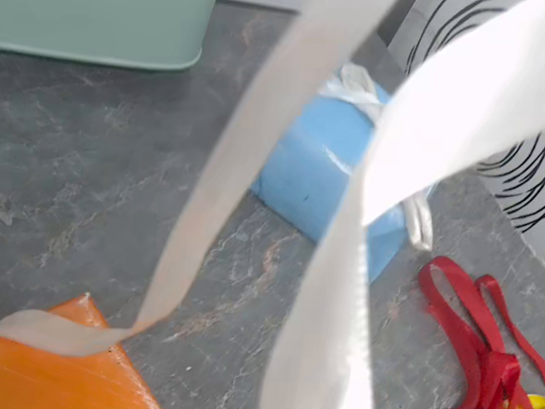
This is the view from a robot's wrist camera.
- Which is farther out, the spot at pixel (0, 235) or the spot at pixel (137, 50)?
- The spot at pixel (137, 50).
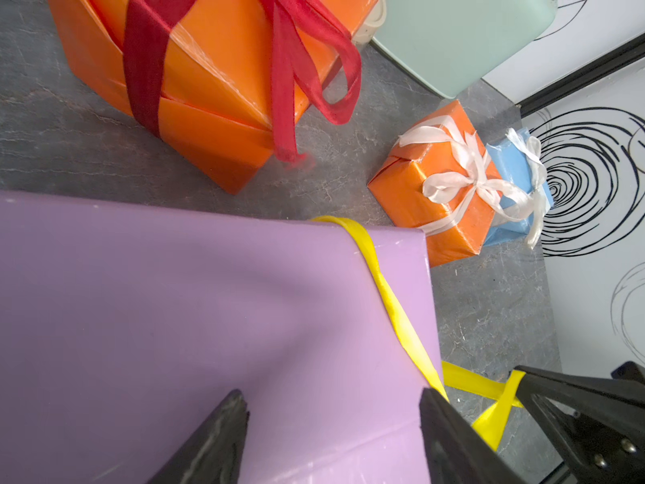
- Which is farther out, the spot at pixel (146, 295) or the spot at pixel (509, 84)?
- The spot at pixel (509, 84).
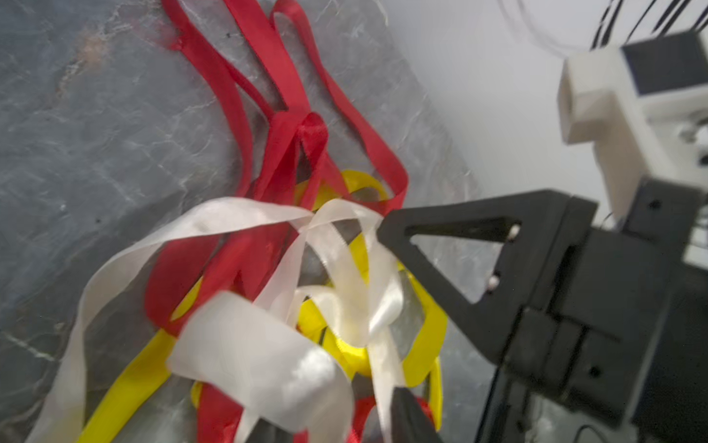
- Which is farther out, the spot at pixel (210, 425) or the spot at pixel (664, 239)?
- The spot at pixel (210, 425).
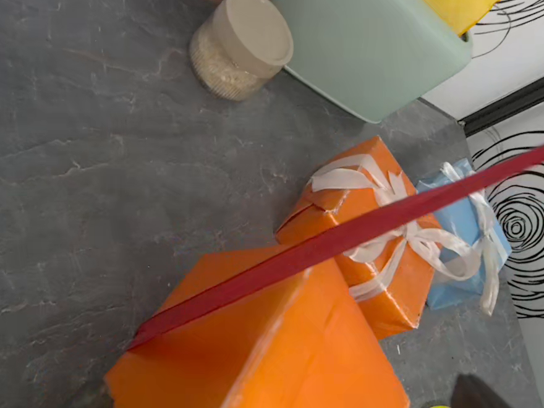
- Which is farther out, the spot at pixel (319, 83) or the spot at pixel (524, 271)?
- The spot at pixel (524, 271).
